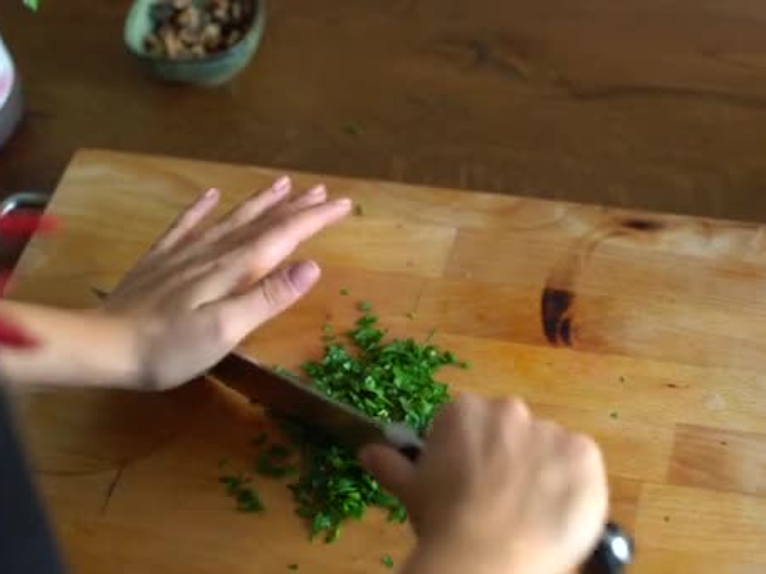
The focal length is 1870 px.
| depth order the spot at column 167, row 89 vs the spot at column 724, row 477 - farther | The spot at column 167, row 89 |
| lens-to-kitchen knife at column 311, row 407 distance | 928 mm |
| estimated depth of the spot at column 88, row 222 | 1072 mm |
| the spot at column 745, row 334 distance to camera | 981 mm |
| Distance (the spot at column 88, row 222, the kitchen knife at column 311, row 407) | 221 mm |
